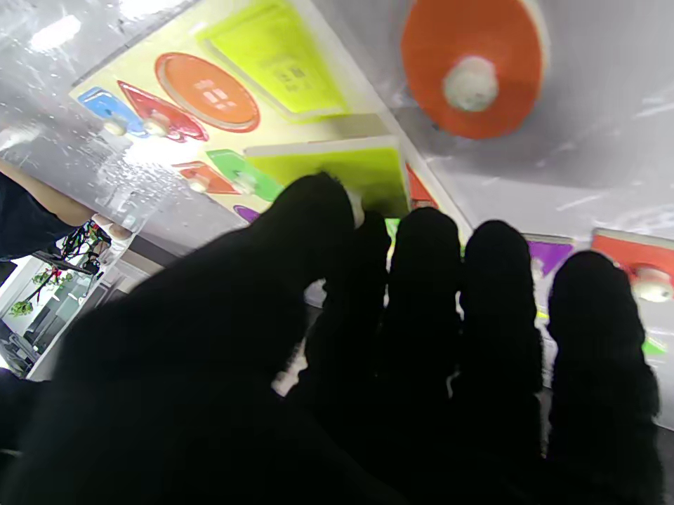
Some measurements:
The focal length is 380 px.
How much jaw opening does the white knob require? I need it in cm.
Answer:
1.4 cm
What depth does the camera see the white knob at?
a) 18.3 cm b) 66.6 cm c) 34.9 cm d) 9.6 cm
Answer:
d)
